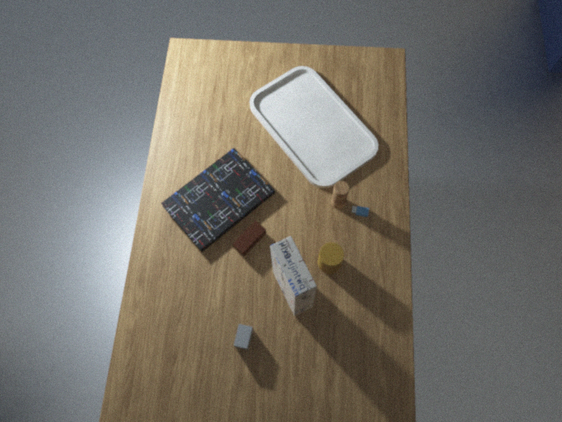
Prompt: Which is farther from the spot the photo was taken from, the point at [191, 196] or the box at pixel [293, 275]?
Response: The point at [191, 196].

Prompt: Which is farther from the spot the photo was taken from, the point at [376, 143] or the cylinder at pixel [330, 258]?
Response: The point at [376, 143].

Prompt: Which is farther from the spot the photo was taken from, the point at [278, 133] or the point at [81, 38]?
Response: The point at [81, 38].

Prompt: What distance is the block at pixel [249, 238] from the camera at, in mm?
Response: 987 millimetres.

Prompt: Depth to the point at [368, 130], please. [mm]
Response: 1087 millimetres.

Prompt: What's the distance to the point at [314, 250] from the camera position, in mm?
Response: 1002 millimetres.

